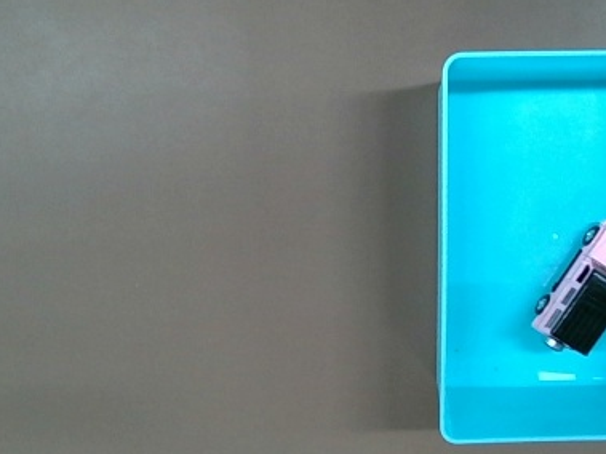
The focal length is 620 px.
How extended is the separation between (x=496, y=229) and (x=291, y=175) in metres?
0.193

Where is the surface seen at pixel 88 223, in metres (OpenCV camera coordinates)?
(-0.196, -0.003, 0.589)

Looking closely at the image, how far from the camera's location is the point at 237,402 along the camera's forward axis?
0.596m

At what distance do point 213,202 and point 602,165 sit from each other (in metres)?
0.353

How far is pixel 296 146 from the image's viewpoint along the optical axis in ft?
1.842

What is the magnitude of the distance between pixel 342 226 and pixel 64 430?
0.340m

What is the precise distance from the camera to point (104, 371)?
23.83 inches

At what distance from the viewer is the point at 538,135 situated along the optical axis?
54.0 centimetres

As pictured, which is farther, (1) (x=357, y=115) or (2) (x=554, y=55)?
(1) (x=357, y=115)

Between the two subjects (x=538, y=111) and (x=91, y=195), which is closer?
(x=538, y=111)

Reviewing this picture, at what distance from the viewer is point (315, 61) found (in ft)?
1.806

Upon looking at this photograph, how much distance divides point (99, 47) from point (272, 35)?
15.4 centimetres

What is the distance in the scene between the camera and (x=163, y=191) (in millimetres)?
578

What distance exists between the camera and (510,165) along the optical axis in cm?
54.6

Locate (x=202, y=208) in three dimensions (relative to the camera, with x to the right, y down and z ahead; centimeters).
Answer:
(-9.1, -1.6, 57.7)

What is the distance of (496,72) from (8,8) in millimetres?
427

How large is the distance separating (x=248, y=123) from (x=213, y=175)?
56mm

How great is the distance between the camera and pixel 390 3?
538 mm

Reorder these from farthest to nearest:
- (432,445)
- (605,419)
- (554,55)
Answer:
(432,445), (605,419), (554,55)

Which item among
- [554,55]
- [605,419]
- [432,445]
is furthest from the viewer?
[432,445]

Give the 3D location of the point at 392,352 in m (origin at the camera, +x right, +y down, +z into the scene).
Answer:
(0.085, 0.119, 0.575)

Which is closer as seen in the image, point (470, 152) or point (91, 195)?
point (470, 152)

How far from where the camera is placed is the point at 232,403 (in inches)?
23.49
